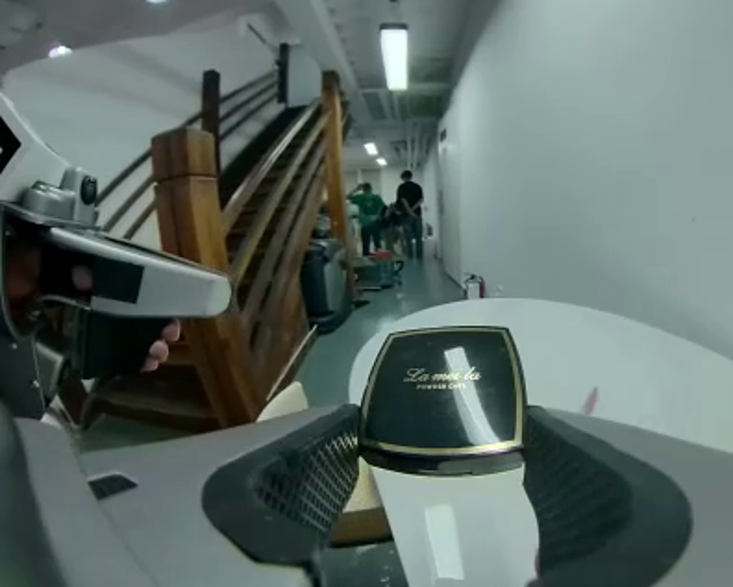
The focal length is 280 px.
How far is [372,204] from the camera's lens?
187.46 inches

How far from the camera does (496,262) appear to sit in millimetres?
1675

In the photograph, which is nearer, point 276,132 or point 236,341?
point 236,341

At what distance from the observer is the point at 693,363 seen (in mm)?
249

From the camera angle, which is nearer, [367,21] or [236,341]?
[236,341]

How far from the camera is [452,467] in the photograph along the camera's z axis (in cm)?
9.0

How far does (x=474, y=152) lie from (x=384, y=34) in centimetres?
118.7

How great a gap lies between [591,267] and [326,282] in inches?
79.14

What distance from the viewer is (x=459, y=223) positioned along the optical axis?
279.3 cm

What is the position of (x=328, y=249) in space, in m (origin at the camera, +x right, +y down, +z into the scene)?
(-0.327, -0.372, 2.415)

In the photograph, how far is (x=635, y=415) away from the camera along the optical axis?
0.229m

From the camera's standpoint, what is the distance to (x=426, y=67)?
2.768 meters

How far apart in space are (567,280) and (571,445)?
3.278ft

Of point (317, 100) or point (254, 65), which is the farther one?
point (254, 65)

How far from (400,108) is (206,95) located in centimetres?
266.3

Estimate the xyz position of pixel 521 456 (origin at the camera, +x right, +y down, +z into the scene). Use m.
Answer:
(0.052, 0.061, 0.084)

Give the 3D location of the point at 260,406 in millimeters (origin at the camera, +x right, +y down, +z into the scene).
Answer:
(-470, 481, 1198)

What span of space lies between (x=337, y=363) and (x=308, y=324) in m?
0.436

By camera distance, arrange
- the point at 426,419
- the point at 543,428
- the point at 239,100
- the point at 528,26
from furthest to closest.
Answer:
the point at 239,100 > the point at 528,26 > the point at 426,419 > the point at 543,428

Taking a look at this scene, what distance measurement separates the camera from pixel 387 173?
4.843m

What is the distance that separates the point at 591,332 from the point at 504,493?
1.265 ft

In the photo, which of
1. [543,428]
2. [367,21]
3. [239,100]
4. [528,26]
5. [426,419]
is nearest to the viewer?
[543,428]

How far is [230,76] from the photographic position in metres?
3.063
